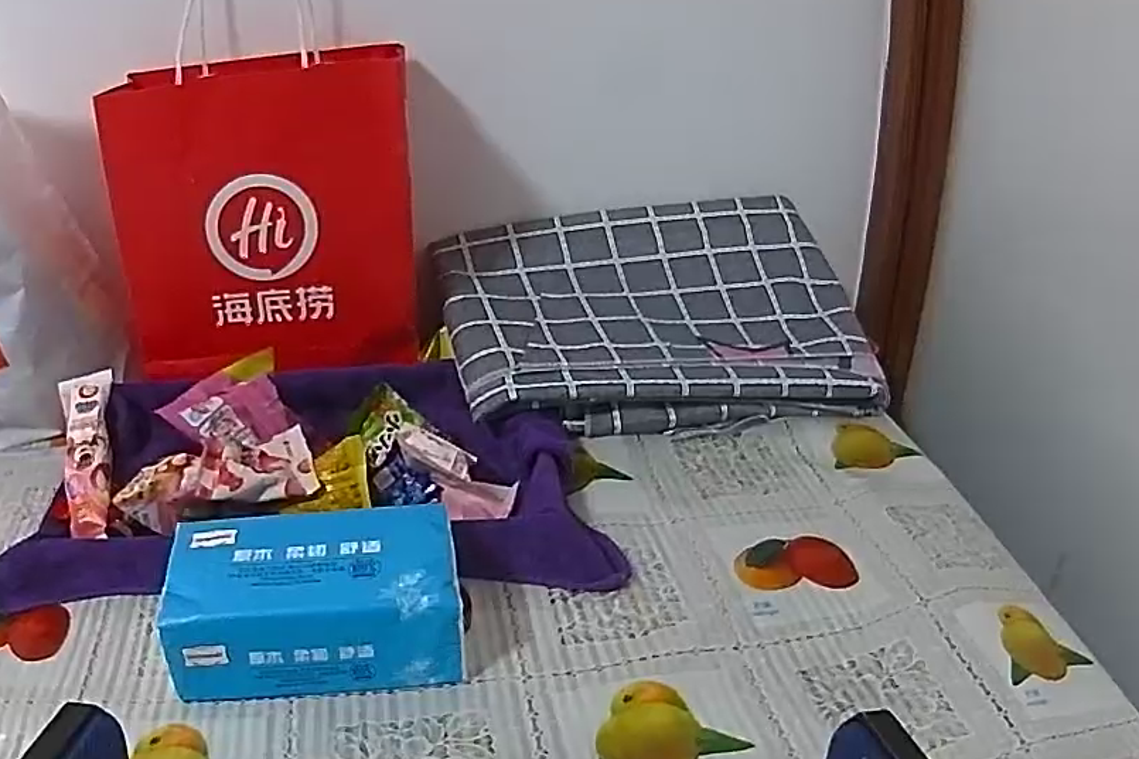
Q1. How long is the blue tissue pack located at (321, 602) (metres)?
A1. 0.153 metres

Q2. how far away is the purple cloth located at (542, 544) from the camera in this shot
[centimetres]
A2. 51.0 centimetres

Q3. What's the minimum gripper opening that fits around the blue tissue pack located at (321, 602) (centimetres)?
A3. 9.7 centimetres

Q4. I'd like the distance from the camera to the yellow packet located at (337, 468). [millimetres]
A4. 523 millimetres

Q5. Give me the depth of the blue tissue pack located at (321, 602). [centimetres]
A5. 42.1 centimetres

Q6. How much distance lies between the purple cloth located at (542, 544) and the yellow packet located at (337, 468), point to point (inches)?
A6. 5.2 inches

